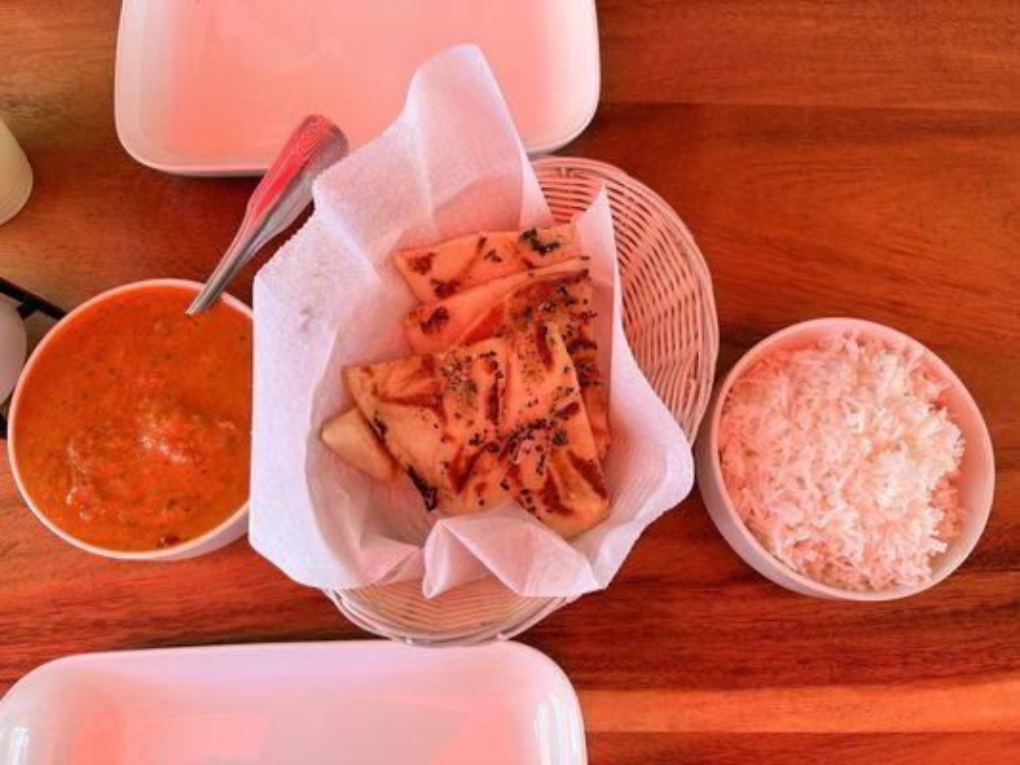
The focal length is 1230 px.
- depth to the bowl of curry sauce at (138, 423) (cm): 54.3
- depth to the metal spoon (cm): 53.7
- depth to the wicker bread basket (cm): 55.0
- depth to the naan bread piece at (490, 427) (cm): 53.9
